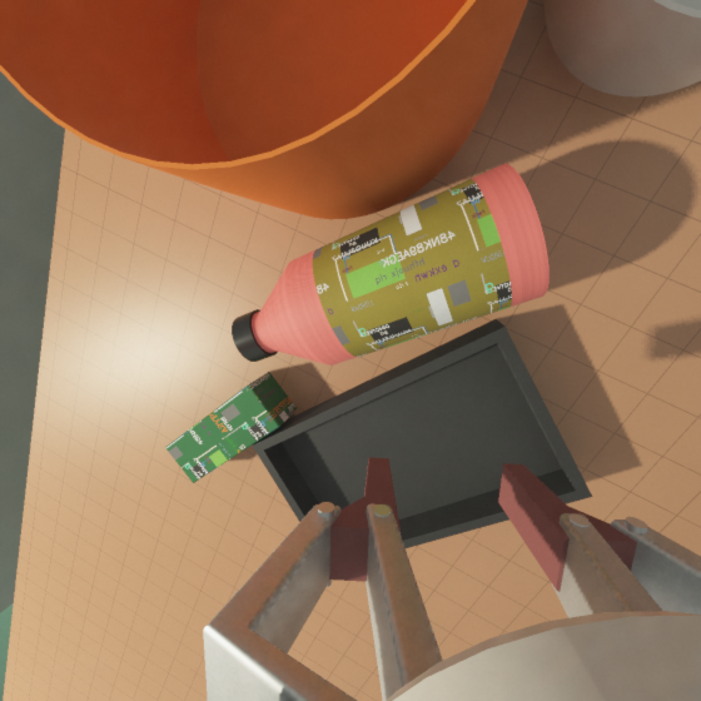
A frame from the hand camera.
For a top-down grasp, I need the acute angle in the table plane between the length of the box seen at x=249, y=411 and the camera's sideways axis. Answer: 37 degrees
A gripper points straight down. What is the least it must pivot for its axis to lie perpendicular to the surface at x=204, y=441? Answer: 0 degrees
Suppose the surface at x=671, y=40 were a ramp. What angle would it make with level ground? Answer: 86 degrees
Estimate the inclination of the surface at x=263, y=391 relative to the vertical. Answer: 1 degree
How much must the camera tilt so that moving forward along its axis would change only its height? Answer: 20 degrees
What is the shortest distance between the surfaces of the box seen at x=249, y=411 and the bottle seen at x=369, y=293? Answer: 2.0 centimetres
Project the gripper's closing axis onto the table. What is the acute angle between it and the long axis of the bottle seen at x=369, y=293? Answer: 24 degrees
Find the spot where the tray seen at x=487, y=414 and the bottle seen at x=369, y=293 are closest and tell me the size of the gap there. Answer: 1.0 centimetres
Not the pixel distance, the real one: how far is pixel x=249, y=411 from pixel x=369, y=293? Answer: 12.4 centimetres
